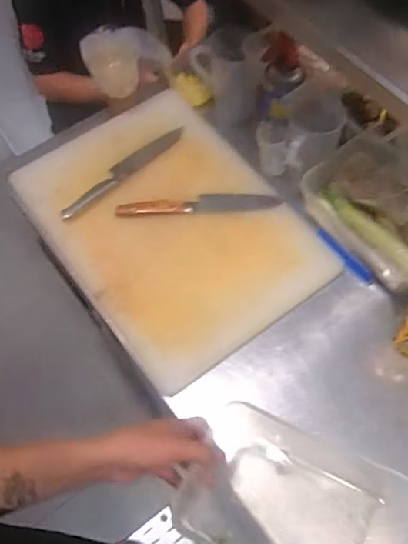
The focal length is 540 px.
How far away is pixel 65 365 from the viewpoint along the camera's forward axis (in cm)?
177.6

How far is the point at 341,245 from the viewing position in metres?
0.863

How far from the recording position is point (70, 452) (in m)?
0.567

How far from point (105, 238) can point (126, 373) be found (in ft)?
3.061

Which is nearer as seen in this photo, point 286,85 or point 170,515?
point 286,85

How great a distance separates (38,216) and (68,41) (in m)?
0.842

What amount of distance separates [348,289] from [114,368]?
1.120 meters

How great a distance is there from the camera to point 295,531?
2.200 feet

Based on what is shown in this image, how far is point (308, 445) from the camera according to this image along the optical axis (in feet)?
2.368

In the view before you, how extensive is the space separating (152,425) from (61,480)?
107 millimetres

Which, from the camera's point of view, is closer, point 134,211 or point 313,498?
point 313,498

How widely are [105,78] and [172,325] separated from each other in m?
0.464

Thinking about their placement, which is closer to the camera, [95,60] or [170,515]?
[95,60]

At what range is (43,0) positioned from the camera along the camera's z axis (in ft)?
5.029

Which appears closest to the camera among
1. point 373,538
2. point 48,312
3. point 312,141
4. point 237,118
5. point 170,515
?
point 373,538

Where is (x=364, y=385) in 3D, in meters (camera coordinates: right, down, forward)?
(0.238, 0.168, 0.771)

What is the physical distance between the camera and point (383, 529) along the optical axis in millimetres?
666

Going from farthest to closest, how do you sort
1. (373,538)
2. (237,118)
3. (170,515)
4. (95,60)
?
(170,515) → (237,118) → (95,60) → (373,538)

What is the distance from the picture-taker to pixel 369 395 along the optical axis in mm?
762

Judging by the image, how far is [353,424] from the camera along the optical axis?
2.432ft

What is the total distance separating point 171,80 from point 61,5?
0.642 meters

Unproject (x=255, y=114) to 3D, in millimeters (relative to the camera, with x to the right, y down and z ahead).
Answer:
(101, -304, 1056)

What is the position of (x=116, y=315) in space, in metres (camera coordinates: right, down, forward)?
(-0.135, 0.069, 0.862)
